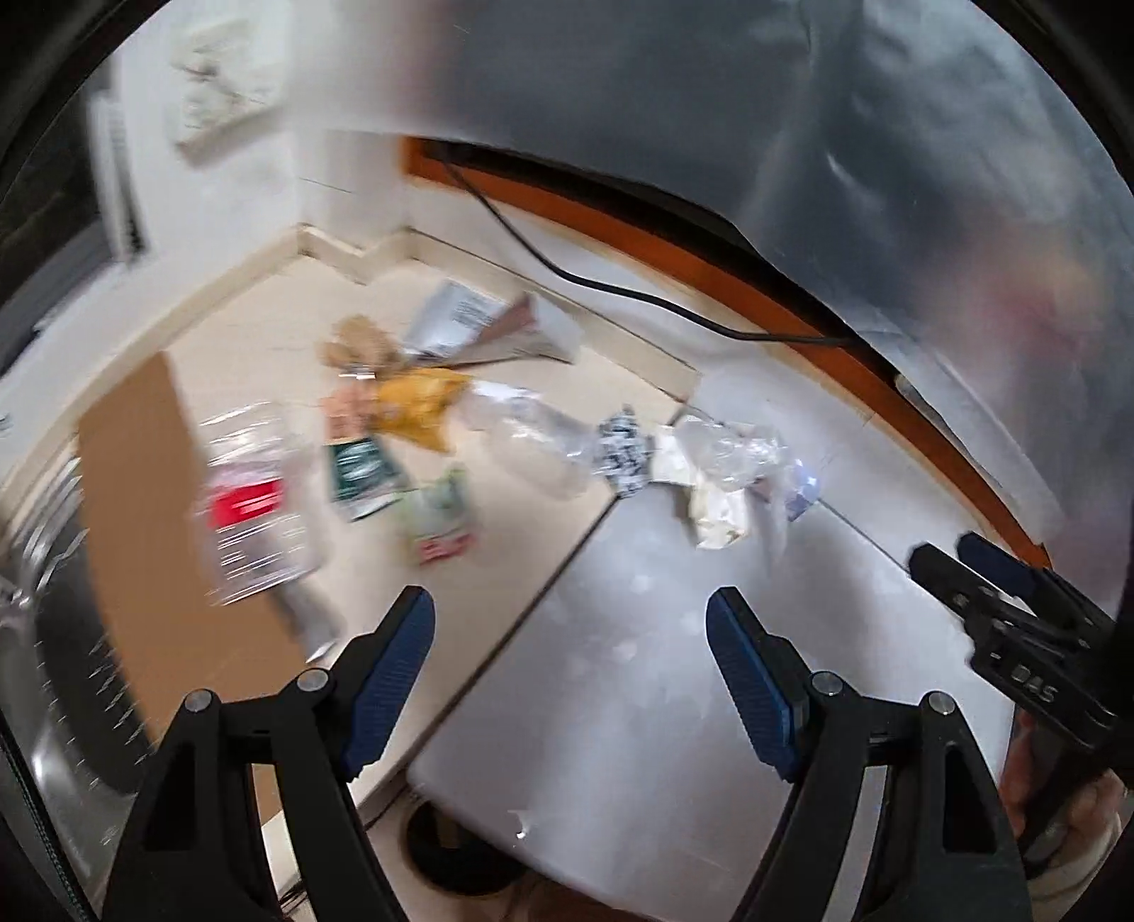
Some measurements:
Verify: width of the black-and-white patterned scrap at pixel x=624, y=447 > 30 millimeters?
Yes

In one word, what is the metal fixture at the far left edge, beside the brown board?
Sink

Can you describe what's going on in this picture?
A wide-angle view looks down on a cream counter and a pale grey surface scattered with wrappers, bags and clear plastic packaging. Black gripper jaws with blue pads reach in from the bottom, and a second similar gripper is at the right. A metal sink and a piece of brown cardboard are on the left, and a shiny silvery sheet fills the upper right.

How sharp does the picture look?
Blurry in the background, with motion blur

